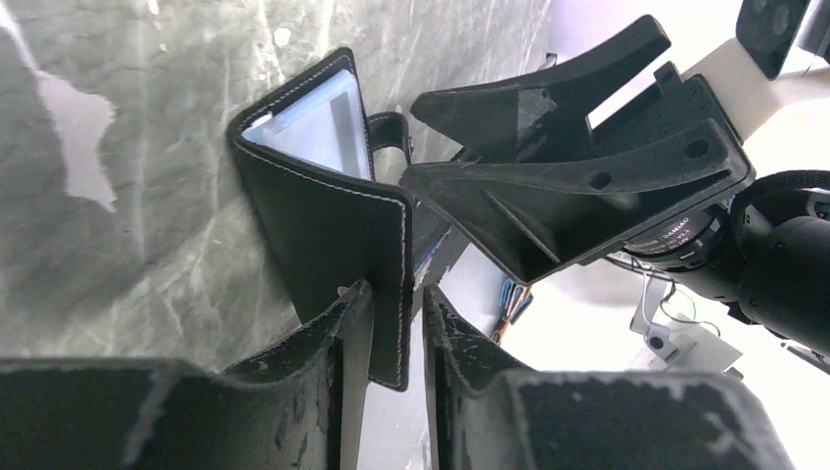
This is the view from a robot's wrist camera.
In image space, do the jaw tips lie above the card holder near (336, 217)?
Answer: no
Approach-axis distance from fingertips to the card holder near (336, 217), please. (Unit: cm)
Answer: 1.5 centimetres
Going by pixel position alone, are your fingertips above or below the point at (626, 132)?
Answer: below
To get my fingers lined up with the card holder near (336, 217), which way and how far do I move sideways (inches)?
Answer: left by 0.8 inches
